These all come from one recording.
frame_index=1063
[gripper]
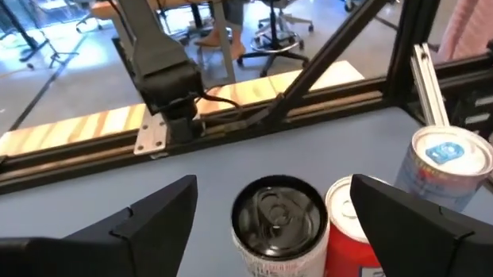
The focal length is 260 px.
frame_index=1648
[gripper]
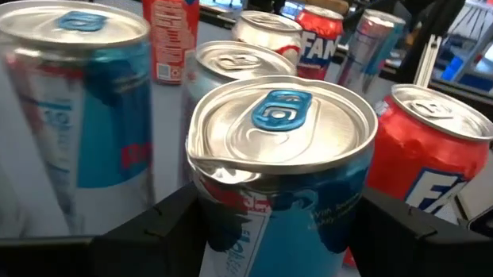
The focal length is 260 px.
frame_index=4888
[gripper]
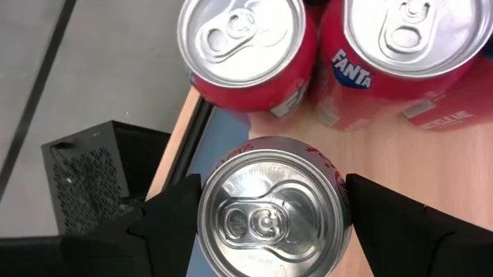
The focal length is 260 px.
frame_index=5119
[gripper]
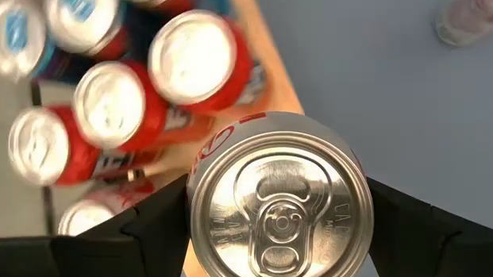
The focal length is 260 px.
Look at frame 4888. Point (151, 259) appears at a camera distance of 65 mm.
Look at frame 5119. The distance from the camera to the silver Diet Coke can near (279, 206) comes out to 89 mm.
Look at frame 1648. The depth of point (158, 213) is 71 mm.
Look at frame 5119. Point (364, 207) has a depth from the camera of 90 mm.
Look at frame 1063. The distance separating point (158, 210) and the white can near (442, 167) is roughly 188 mm.
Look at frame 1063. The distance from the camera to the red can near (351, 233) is 159 mm.
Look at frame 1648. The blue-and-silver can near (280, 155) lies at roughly 63 mm from the camera.
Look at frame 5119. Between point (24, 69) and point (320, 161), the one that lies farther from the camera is point (24, 69).
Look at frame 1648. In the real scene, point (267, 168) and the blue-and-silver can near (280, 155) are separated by 6 mm, point to point.
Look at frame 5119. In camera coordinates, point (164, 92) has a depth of 174 mm.
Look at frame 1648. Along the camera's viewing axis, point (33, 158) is 230 mm out.
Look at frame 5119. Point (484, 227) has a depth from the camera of 61 mm.
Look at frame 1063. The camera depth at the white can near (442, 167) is 172 mm.
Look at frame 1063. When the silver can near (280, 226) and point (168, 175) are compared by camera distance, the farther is point (168, 175).
